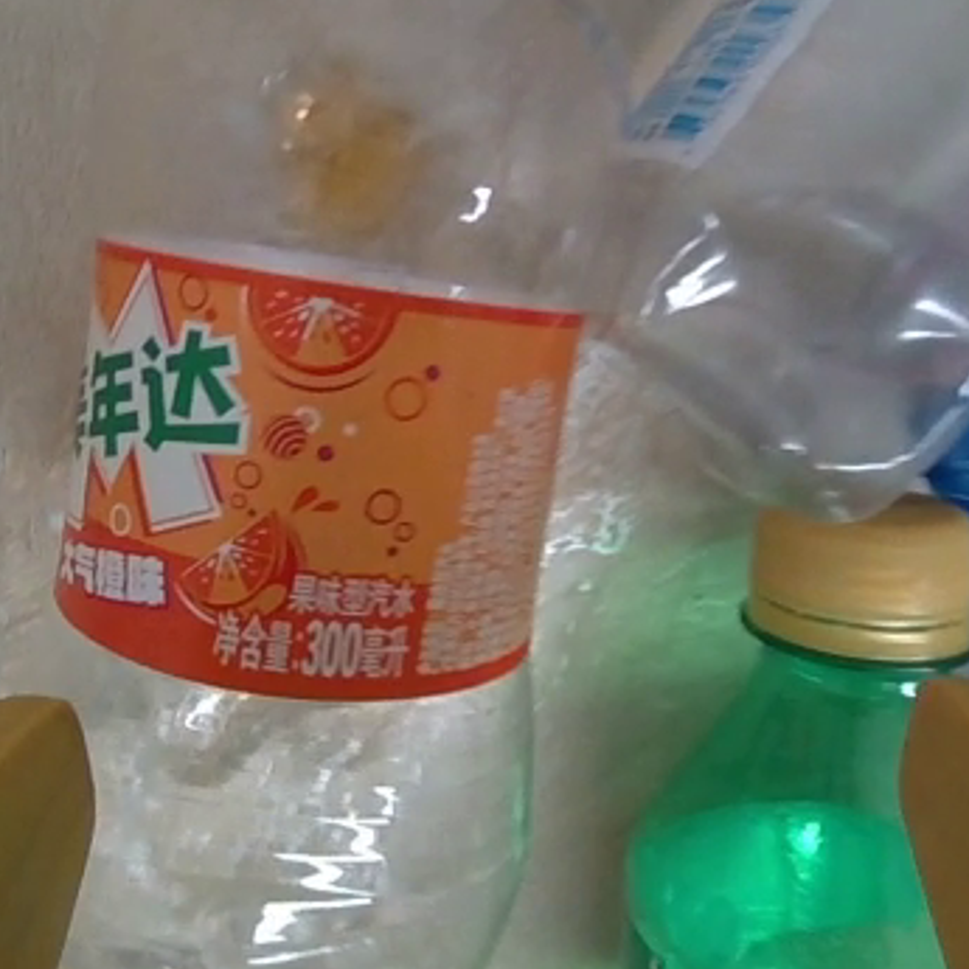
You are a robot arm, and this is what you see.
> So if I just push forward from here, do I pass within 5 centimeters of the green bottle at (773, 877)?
No.
